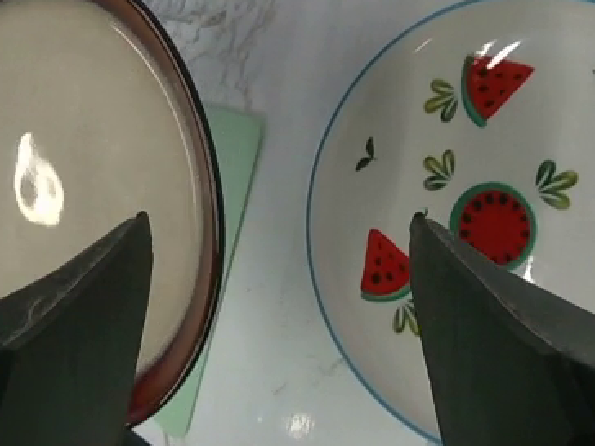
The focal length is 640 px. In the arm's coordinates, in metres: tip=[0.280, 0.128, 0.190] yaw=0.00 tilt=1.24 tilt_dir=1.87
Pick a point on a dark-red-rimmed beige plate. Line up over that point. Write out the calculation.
Dark-red-rimmed beige plate: pixel (71, 133)
Going straight down, the gripper lands at: (546, 268)
Offset right in the image ≈ -0.133 m
Offset up in the image ≈ 0.054 m
Image right, in the arm's axes = (cos(yaw), sin(yaw)) = (cos(0.00), sin(0.00)) = (1.000, 0.000)
Image up, in the arm's axes = (-sin(yaw), cos(yaw)) = (0.000, 1.000)
Move = offset right · image right + offset up · image up = -0.133 · (1.000, 0.000) + 0.054 · (0.000, 1.000) = (-0.133, 0.054) m
New position = tip + move = (0.280, 0.128) + (-0.133, 0.054) = (0.147, 0.182) m
Distance to move = √((-0.133)² + 0.054²) = 0.144 m
Lined up before the move (within 0.02 m)? 0.144 ≥ 0.02, so no
